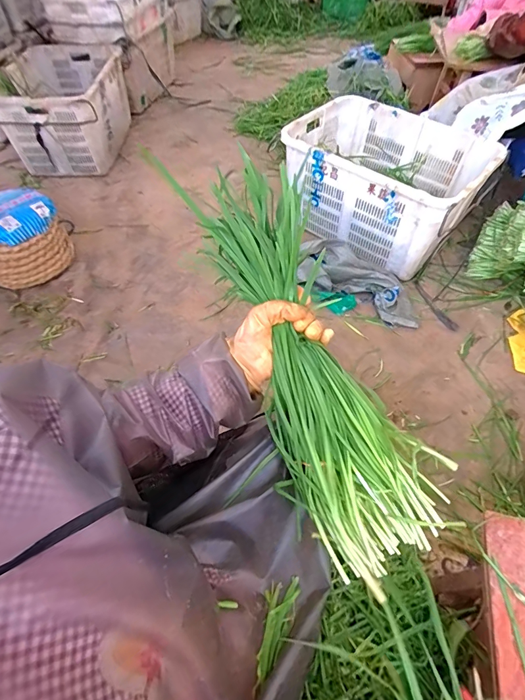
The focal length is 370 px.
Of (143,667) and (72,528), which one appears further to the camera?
(143,667)

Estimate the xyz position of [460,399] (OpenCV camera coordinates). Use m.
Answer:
(0.604, 0.150, 1.134)

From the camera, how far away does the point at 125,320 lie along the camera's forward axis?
1311 mm

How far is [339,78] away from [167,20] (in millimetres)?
1020

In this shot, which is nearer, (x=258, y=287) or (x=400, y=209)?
(x=258, y=287)

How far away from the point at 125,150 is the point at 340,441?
6.461ft

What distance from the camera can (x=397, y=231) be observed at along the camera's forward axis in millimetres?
1267

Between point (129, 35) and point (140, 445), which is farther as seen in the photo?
point (129, 35)

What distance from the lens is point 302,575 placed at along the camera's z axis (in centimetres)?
45.9

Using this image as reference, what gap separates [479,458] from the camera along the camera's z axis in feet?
3.351

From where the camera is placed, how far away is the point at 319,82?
1.919m

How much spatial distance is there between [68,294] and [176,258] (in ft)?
1.402

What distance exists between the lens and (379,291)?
4.289ft

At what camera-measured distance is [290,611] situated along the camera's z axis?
437mm

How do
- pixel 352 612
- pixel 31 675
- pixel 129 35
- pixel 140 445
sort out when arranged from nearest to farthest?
pixel 31 675 → pixel 140 445 → pixel 352 612 → pixel 129 35

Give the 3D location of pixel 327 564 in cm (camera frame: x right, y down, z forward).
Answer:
(7.9, 26.0, 45.1)

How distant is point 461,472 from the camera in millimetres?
992

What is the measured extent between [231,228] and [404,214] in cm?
96.5

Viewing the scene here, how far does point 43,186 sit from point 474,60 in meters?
2.012

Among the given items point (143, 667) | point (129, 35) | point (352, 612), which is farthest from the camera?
point (129, 35)

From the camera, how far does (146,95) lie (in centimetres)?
195.5

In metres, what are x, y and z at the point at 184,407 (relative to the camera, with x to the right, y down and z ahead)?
(-0.087, 0.065, 0.417)

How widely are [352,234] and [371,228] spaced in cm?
9.0
